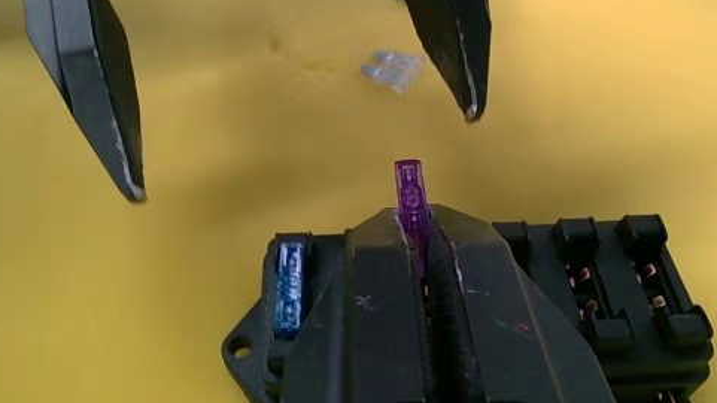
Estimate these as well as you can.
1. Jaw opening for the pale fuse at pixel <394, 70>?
1.6cm
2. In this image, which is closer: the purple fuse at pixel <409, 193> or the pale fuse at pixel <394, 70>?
The purple fuse
